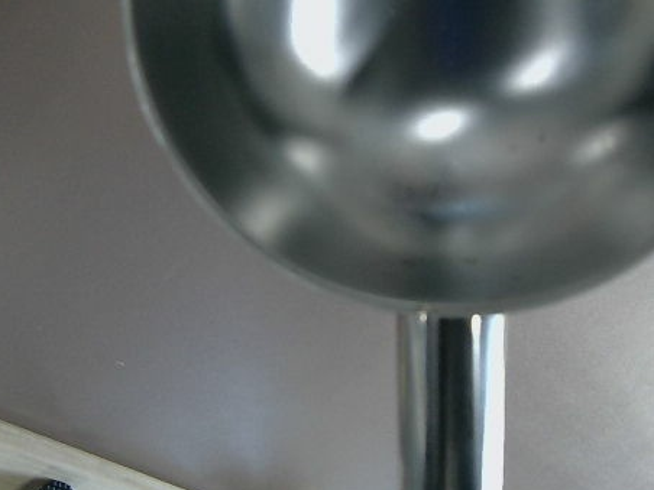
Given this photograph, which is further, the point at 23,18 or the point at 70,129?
the point at 70,129

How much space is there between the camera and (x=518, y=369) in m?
0.501

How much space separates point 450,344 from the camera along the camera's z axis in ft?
0.348

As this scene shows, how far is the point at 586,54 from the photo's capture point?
0.365ft

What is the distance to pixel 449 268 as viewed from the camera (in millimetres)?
110

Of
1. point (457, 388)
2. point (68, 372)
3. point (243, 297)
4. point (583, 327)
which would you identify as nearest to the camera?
point (457, 388)

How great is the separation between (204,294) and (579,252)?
1.010 feet

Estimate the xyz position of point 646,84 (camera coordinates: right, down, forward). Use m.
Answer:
(0.056, -0.028, 0.113)

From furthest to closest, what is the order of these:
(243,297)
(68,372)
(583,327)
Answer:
1. (583,327)
2. (68,372)
3. (243,297)

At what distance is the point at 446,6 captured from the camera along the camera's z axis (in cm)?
10.9

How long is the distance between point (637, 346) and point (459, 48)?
0.462 meters

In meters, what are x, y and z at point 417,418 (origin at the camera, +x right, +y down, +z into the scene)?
(0.015, 0.028, 0.108)

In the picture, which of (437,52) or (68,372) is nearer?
(437,52)

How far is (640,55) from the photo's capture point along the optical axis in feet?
0.367

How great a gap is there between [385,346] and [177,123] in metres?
0.354

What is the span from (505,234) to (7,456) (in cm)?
44.1

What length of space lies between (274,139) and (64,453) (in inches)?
16.92

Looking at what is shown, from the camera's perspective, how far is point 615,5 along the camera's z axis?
0.110 meters

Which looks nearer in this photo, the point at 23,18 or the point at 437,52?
the point at 437,52

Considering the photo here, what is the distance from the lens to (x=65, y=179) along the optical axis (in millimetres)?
327

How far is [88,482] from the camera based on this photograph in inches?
19.48

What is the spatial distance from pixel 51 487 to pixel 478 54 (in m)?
0.468

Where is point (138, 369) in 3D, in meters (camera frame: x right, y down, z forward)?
(-0.118, 0.078, 0.437)
